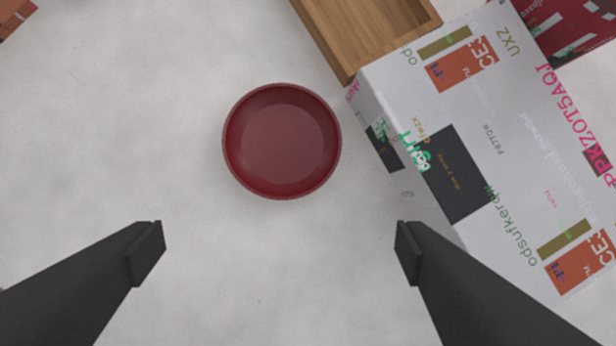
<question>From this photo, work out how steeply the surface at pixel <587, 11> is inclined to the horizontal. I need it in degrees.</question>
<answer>~90°</answer>
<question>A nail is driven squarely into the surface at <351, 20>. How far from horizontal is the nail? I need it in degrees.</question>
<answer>~90°</answer>
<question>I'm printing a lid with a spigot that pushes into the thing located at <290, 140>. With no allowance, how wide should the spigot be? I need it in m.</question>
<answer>~0.073 m</answer>
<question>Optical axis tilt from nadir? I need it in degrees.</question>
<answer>~8°</answer>
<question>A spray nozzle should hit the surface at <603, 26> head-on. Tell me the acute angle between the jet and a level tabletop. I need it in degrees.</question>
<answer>~0°</answer>
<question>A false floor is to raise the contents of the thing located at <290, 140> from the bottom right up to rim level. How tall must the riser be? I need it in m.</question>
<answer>~0.010 m</answer>
